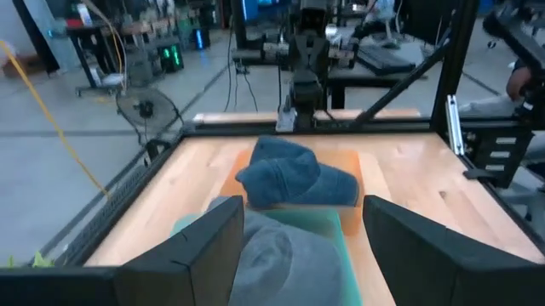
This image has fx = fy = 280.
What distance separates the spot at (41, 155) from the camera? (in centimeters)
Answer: 274 cm or so.
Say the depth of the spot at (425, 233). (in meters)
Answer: Approximately 0.07 m.
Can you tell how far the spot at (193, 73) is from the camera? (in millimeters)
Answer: It's 5055 mm away.
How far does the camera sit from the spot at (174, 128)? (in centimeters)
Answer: Depth: 302 cm.
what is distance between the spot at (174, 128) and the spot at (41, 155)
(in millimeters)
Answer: About 1318 mm, straight-line.
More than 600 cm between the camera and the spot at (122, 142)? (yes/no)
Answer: no
